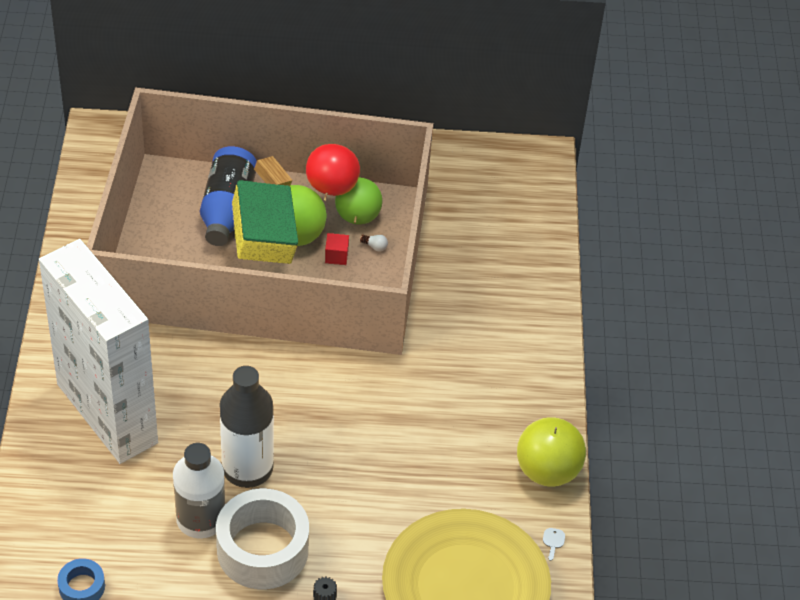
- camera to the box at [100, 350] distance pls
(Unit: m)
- 2.10 meters
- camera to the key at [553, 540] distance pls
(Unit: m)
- 2.20 meters
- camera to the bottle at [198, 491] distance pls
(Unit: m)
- 2.11 meters
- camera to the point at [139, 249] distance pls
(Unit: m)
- 2.46 meters
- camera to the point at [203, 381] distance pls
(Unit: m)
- 2.33 meters
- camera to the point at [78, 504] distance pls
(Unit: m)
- 2.20 meters
